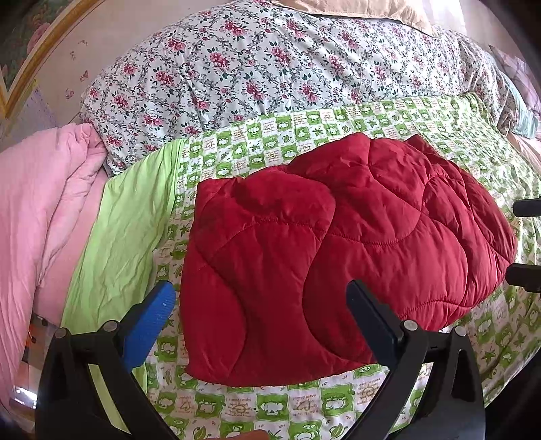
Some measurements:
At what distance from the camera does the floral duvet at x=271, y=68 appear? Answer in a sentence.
I'd say 40.7 cm.
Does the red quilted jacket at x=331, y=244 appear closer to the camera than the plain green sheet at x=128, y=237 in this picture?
yes
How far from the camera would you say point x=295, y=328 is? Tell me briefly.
About 17.2 cm from the camera.
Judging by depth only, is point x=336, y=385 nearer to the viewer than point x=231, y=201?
yes
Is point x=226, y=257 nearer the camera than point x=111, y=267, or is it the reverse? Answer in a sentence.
The closer one is point x=226, y=257.
